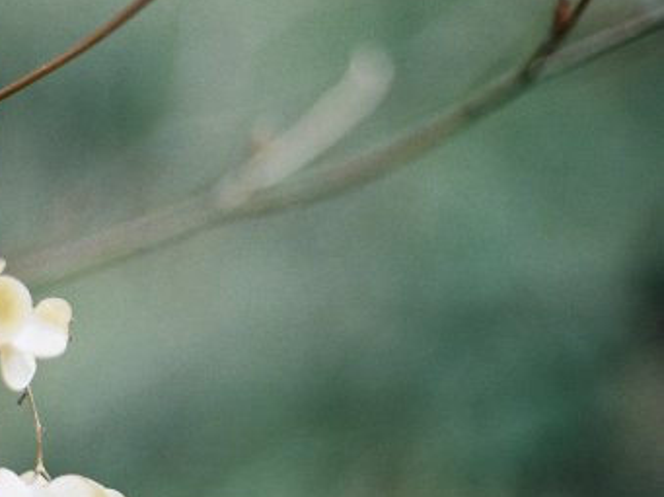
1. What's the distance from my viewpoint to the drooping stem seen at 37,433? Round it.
27 cm
